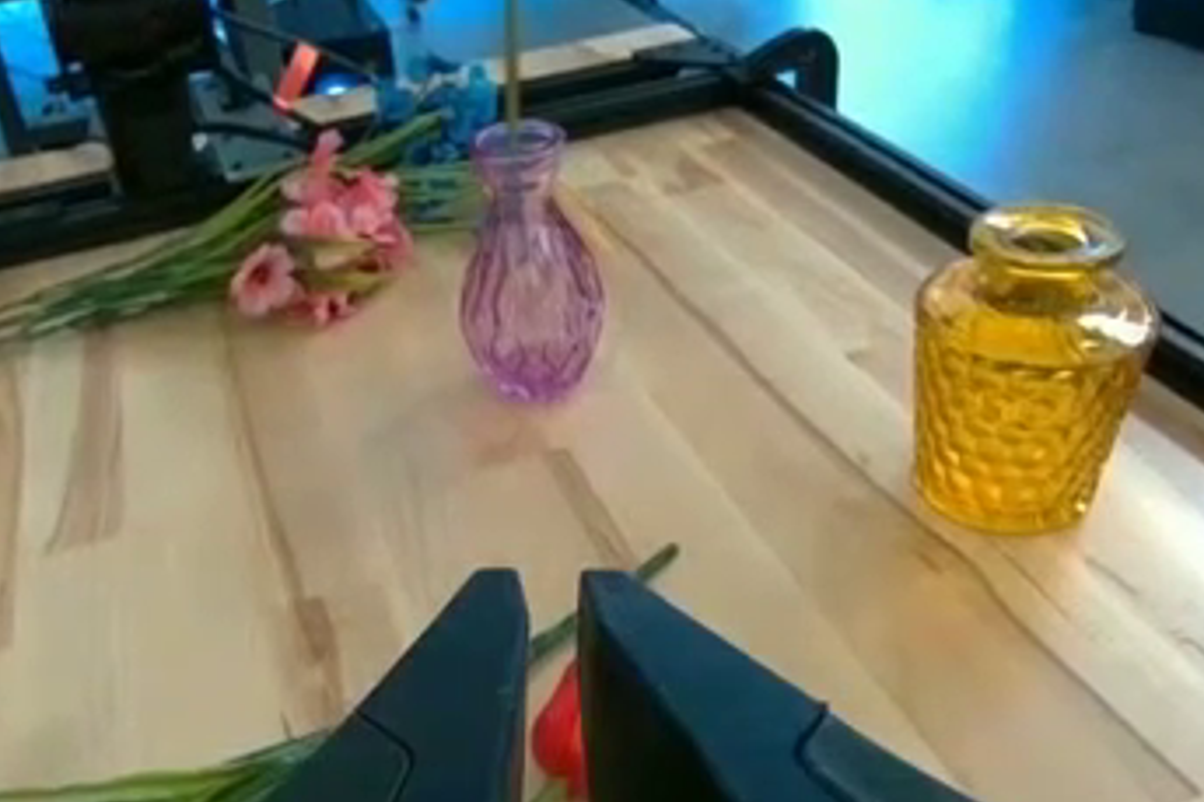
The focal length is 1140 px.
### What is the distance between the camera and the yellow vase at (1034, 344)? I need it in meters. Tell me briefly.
The yellow vase at (1034, 344) appears at a camera distance of 0.349 meters.

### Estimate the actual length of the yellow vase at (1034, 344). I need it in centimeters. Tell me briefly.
The estimate for the length of the yellow vase at (1034, 344) is 10.8 centimeters.

